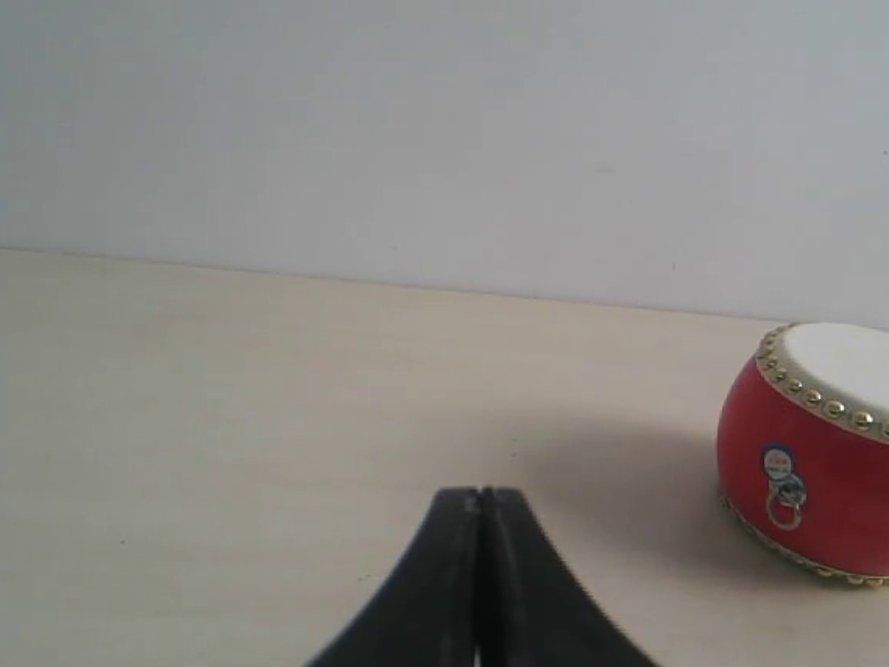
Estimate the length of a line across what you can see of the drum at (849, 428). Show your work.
True size ≈ 14.3 cm
Endpoints: (849, 326), (849, 580)
Size in pixels = 580 − 326 = 254 px
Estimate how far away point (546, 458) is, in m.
0.486
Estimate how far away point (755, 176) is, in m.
0.663
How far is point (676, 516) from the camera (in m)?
0.451
